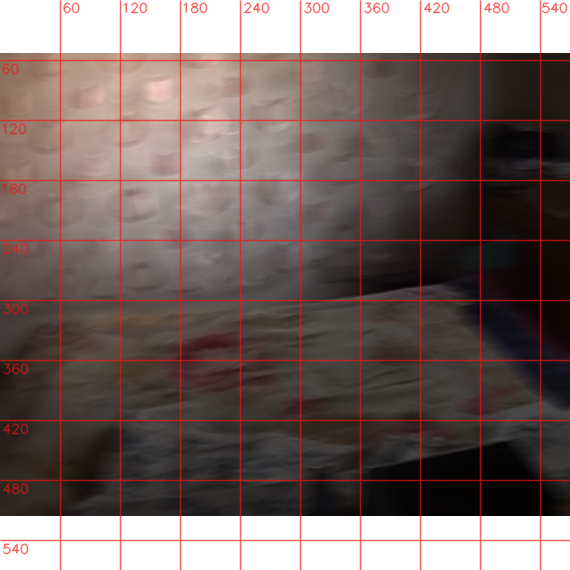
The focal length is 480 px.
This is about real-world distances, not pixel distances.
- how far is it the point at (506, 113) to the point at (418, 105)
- 0.50 meters
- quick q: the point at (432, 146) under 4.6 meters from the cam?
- yep
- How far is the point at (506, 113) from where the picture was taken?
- 2.15 meters
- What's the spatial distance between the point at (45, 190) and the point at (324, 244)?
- 1.29 meters
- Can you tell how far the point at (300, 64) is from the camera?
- 1.93 meters
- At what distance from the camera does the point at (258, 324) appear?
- 1.38 meters
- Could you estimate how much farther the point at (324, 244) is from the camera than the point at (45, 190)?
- 0.34 meters
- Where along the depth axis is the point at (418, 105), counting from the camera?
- 2.05 meters
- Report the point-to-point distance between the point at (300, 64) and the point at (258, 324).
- 1.20 meters
